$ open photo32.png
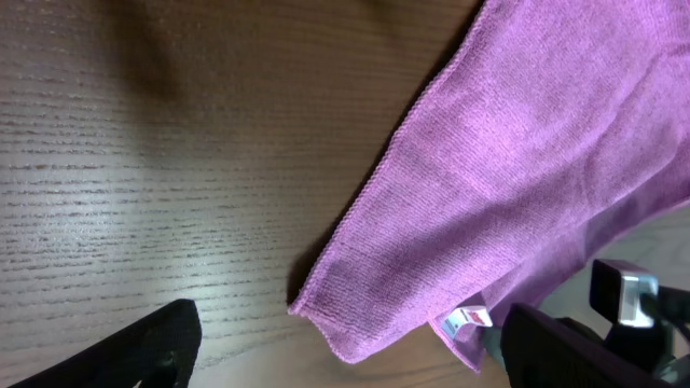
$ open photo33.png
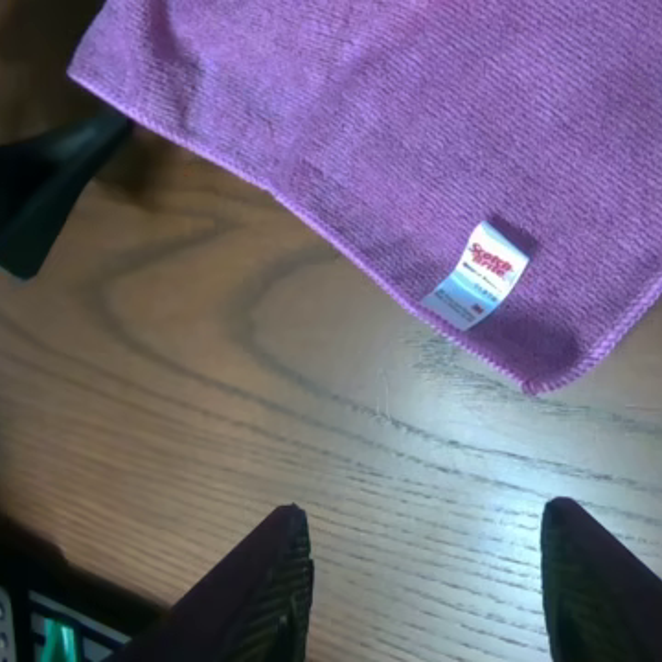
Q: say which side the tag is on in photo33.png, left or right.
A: right
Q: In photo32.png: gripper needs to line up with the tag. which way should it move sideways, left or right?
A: right
